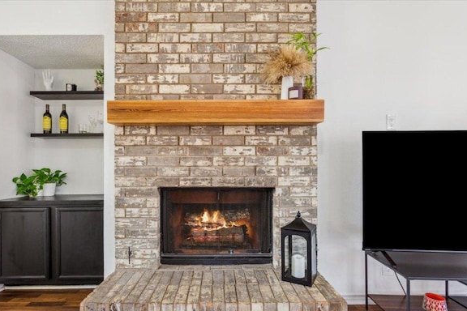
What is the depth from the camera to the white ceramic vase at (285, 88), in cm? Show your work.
Edges: (287, 76), (286, 99)
Physical size across the line of sight ≈ 16.4 cm
Size in the image = √((287 - 286)² + (99 - 76)²) = 23 px
Focal length ≈ 320 px
Depth = focal length · physical size / size in the image = 320 · 16.4 / 23 = 228.2 cm
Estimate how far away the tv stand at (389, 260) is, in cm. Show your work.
Edges: (382, 250), (396, 268)
Physical size across the line of sight ≈ 14.9 cm
Size in the image = √((396 - 382)² + (268 - 250)²) = 23 px
Depth = focal length · physical size / size in the image = 320 · 14.9 / 23 = 207.3 cm
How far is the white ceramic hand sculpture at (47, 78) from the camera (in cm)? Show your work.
Edges: (46, 69), (51, 90)
Physical size across the line of sight ≈ 21.2 cm
Size in the image = √((51 - 46)² + (90 - 69)²) = 22 px
Depth = focal length · physical size / size in the image = 320 · 21.2 / 22 = 308.4 cm
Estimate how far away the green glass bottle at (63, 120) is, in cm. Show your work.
Edges: (63, 103), (63, 133)
Physical size across the line of sight ≈ 29.4 cm
Size in the image = 133 - 103 = 30 px
Depth = focal length · physical size / size in the image = 320 · 29.4 / 30 = 313.6 cm
